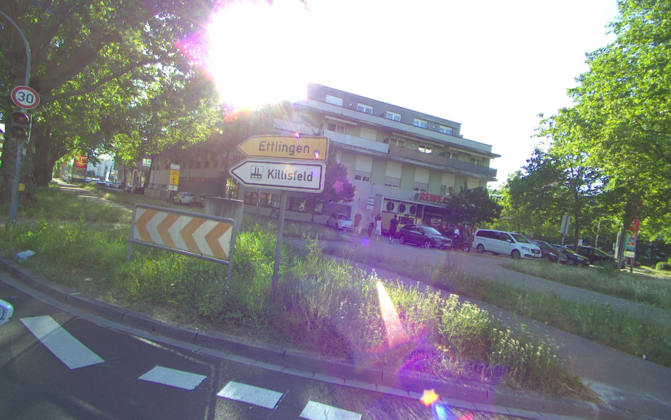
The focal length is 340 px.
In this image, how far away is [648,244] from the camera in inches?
2801

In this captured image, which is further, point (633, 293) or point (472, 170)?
point (472, 170)

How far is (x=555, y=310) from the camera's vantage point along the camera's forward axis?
267 inches

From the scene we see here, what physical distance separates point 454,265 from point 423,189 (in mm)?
31757

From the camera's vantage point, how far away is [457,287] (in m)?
8.15

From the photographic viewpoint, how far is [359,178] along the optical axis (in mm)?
38995

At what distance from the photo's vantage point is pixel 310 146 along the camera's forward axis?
30092 mm

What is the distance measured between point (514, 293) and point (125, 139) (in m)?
58.0

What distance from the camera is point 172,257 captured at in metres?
6.22

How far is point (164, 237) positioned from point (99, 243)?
7.25 ft

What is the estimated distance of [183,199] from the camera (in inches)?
1515

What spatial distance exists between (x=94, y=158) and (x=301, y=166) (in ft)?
147

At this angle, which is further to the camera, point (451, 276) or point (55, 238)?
point (451, 276)

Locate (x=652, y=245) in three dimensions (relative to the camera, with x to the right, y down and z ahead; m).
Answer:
(65.34, 5.27, 71.43)

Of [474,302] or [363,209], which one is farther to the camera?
[363,209]

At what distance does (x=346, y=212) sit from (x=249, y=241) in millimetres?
29433

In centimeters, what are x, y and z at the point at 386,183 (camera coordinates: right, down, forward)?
(564, -394, 3931)

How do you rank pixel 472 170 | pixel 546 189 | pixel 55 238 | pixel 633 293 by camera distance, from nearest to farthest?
pixel 55 238, pixel 633 293, pixel 546 189, pixel 472 170

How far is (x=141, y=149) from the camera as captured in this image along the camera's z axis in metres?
51.2

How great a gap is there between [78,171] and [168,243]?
81779mm

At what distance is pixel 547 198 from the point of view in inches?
1124

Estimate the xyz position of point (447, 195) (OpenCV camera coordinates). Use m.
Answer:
(12.47, -2.55, 38.85)

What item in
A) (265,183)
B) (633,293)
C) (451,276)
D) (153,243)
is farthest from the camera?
(633,293)
